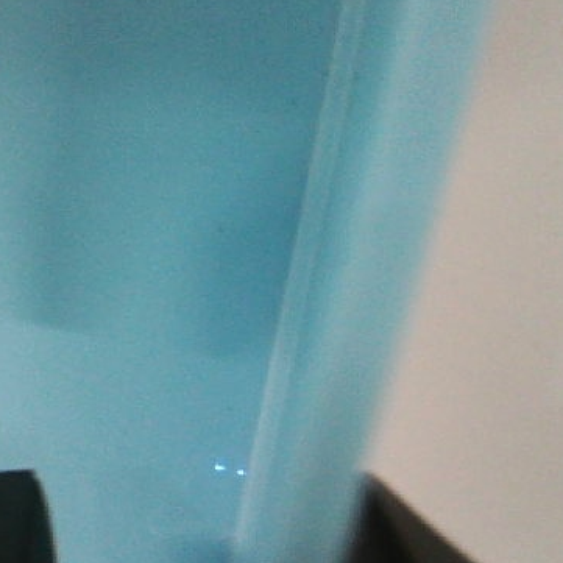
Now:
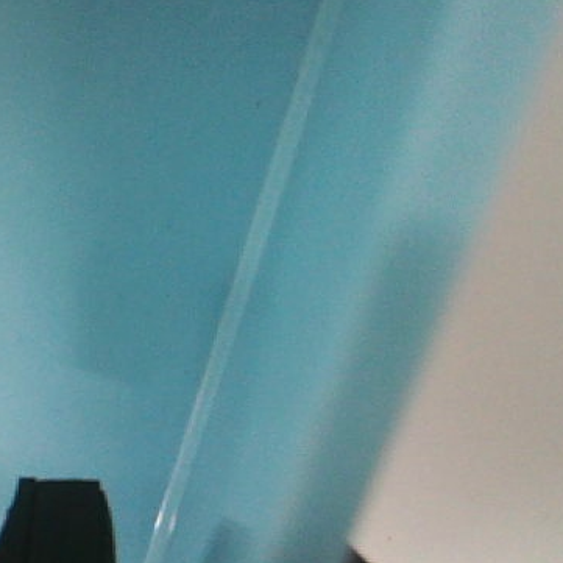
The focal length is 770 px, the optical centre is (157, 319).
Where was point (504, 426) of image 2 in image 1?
[477, 486]
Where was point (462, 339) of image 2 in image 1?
[428, 386]
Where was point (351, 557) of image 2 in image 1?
on the gripper
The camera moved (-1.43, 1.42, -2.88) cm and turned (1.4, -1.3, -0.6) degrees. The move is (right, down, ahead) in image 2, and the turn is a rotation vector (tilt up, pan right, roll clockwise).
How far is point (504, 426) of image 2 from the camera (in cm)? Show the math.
Same point in image 1: (477, 486)
Lens distortion: small
Without the rotation = (477, 486) rotated by (-1.4, 1.3, 0.6) degrees = (498, 511)
Parallax in y = 511 - 426 = 85 px
Pixels from centre = 511 - 319 = 192 px
Depth = (focal length * move down - pixels from centre * move ahead) / parallax = (770 * 1.42 - 192 * (-2.88)) / 85 = (1093.4 - (-552.96)) / 85 = 1646.36 / 85 = 19.4 cm
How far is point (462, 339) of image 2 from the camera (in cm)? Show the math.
Same point in image 1: (428, 386)
Lens distortion: small
Without the rotation = (428, 386) rotated by (-1.4, 1.3, 0.6) degrees = (448, 409)
Parallax in y = 409 - 339 = 70 px
Pixels from centre = 409 - 319 = 90 px
Depth = (focal length * move down - pixels from centre * move ahead) / parallax = (770 * 1.42 - 90 * (-2.88)) / 70 = (1093.4 - (-259.2)) / 70 = 1352.6 / 70 = 19.3 cm
